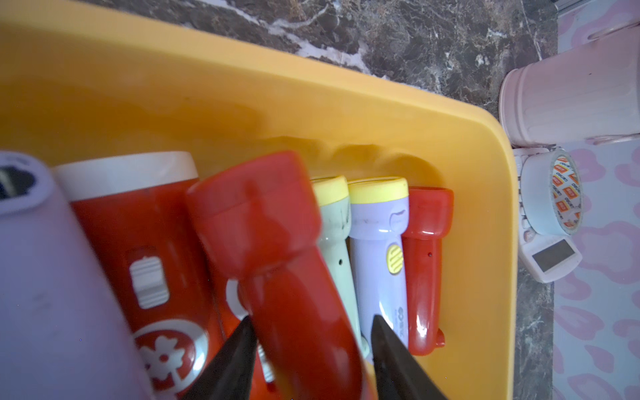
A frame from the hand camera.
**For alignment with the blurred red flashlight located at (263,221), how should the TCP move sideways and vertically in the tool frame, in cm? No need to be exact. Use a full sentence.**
Relative to where the gripper currently aims, the blurred red flashlight located at (263,221) lies 2 cm to the left and 5 cm up.

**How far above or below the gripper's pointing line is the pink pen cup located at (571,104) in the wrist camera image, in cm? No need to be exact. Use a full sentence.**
From the hand camera's perspective, the pink pen cup located at (571,104) is offset from the gripper centerline by 7 cm up.

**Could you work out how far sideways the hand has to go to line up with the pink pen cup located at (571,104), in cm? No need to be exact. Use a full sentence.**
The left-right offset of the pink pen cup located at (571,104) with respect to the end effector is 25 cm to the right.

